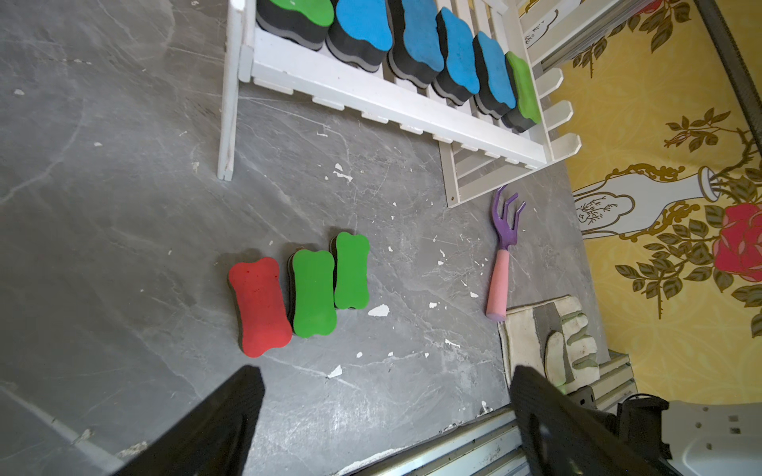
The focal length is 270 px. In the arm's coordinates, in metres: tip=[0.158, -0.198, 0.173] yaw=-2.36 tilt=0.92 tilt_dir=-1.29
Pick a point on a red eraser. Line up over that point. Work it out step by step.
Red eraser: pixel (266, 328)
Going straight down, the gripper lands at: (284, 346)
Error right in the picture ≈ -0.016 m
Error up in the picture ≈ 0.014 m
Picture right, in the arm's axes = (cos(yaw), sin(yaw)) = (cos(-2.36), sin(-2.36)) = (-0.710, -0.704)
Picture up, in the arm's axes = (-sin(yaw), cos(yaw)) = (0.704, -0.710)
Move = error right × picture right + error up × picture up = -0.016 × (-0.710, -0.704) + 0.014 × (0.704, -0.710) = (0.021, 0.001) m
Goal = tip + move = (0.158, -0.198) + (0.021, 0.001) = (0.179, -0.197) m
Length of the move = √(0.021² + 0.001²) = 0.021 m
Lined up to begin with (within 0.02 m)? 0.021 ≥ 0.02, so no
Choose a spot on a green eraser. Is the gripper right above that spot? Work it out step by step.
Green eraser: pixel (350, 246)
Going straight down, the gripper lands at: (284, 346)
Error right in the picture ≈ 0.056 m
Error up in the picture ≈ 0.086 m
Picture right, in the arm's axes = (cos(yaw), sin(yaw)) = (cos(-2.36), sin(-2.36)) = (-0.710, -0.704)
Picture up, in the arm's axes = (-sin(yaw), cos(yaw)) = (0.704, -0.710)
Move = error right × picture right + error up × picture up = 0.056 × (-0.710, -0.704) + 0.086 × (0.704, -0.710) = (0.021, -0.100) m
Goal = tip + move = (0.158, -0.198) + (0.021, -0.100) = (0.179, -0.298) m
Length of the move = √(0.021² + (-0.100)²) = 0.102 m
Lined up (within 0.02 m)? 0.102 ≥ 0.02, so no
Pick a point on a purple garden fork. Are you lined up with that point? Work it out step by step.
Purple garden fork: pixel (509, 233)
Going straight down, the gripper lands at: (284, 346)
Error right in the picture ≈ 0.347 m
Error up in the picture ≈ 0.146 m
Picture right, in the arm's axes = (cos(yaw), sin(yaw)) = (cos(-2.36), sin(-2.36)) = (-0.710, -0.704)
Picture up, in the arm's axes = (-sin(yaw), cos(yaw)) = (0.704, -0.710)
Move = error right × picture right + error up × picture up = 0.347 × (-0.710, -0.704) + 0.146 × (0.704, -0.710) = (-0.144, -0.348) m
Goal = tip + move = (0.158, -0.198) + (-0.144, -0.348) = (0.014, -0.546) m
Length of the move = √((-0.144)² + (-0.348)²) = 0.377 m
Lined up (within 0.02 m)? 0.377 ≥ 0.02, so no
